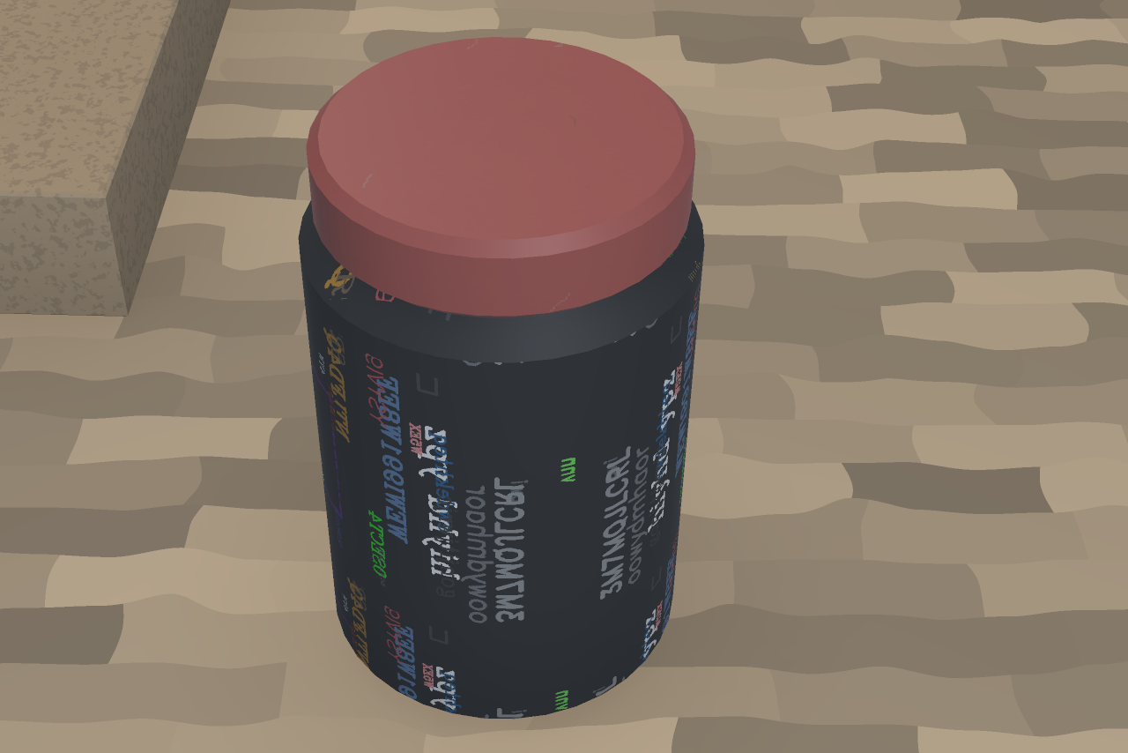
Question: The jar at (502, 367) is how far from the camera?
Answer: 26.5 cm

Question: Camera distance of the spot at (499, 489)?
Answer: 28.3 cm

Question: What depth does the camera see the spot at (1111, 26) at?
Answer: 53.4 cm

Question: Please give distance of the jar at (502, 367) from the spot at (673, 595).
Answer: 10.6 cm

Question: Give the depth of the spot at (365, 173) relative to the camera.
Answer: 26.7 cm

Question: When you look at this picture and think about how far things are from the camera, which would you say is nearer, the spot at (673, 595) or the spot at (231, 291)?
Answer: the spot at (673, 595)

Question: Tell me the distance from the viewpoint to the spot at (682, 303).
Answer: 27.9 cm

